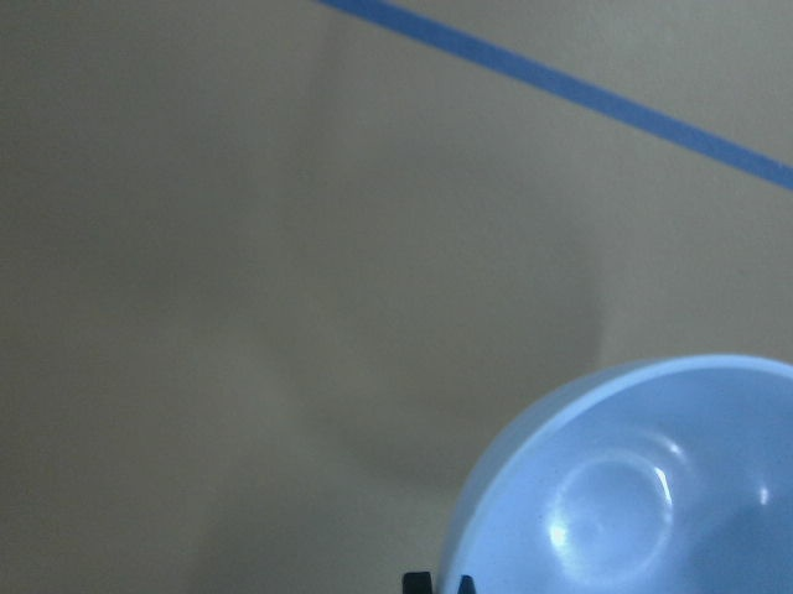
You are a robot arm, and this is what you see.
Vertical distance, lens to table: 0.249 metres
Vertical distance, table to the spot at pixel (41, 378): 0.000 metres
